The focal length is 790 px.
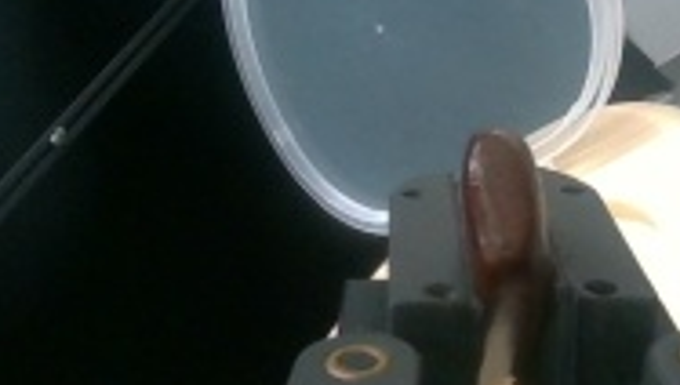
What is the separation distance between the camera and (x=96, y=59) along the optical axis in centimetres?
130.9

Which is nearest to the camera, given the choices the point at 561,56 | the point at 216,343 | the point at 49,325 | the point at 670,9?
the point at 561,56

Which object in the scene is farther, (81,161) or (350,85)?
(81,161)

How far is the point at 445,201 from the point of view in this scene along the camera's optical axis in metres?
0.11

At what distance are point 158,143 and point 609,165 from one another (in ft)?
3.87

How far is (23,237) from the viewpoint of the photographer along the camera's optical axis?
117.8 cm

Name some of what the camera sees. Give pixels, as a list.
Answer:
- spoon [496,201]

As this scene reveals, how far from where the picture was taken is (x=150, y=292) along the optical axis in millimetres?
1245

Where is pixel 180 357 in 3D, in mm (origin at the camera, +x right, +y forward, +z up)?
(-240, 1240, -253)

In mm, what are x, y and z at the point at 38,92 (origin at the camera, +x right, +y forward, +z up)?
(-454, 1249, 152)

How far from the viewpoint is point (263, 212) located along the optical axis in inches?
54.05

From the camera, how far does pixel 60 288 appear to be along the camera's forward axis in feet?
3.88

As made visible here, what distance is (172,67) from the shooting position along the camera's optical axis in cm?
136.6

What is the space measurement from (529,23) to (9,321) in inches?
42.91

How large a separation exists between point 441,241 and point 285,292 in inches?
50.24

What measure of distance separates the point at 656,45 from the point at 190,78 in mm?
1209

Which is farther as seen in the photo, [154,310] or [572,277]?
[154,310]

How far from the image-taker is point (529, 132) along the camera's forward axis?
0.716 ft
